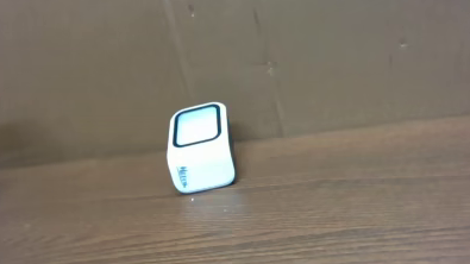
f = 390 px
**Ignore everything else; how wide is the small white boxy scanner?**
9.1 centimetres.

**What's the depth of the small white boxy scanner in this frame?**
53.0 centimetres.

